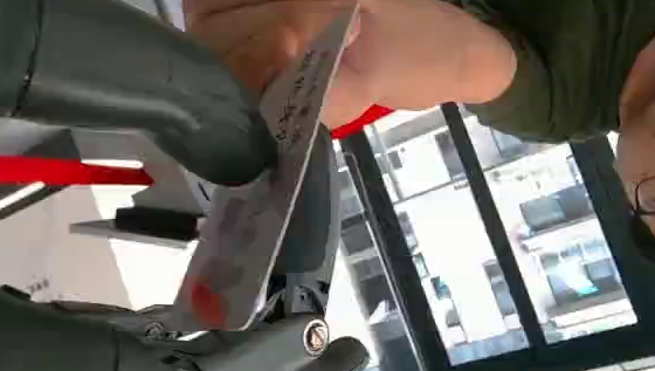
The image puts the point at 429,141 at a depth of 323 cm.
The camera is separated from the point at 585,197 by 303 cm.
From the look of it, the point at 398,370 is 337 cm from the camera.
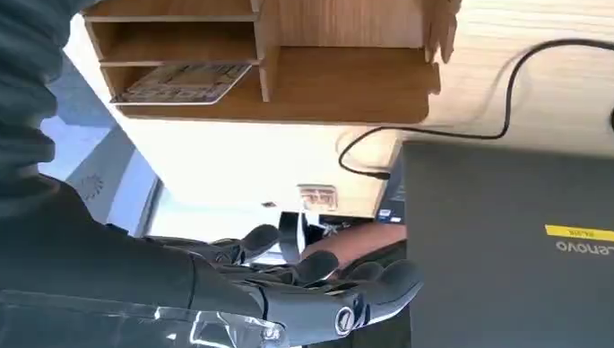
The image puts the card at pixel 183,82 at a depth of 20 cm.
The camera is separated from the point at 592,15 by 29 cm.
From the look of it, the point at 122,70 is 24 cm from the camera.
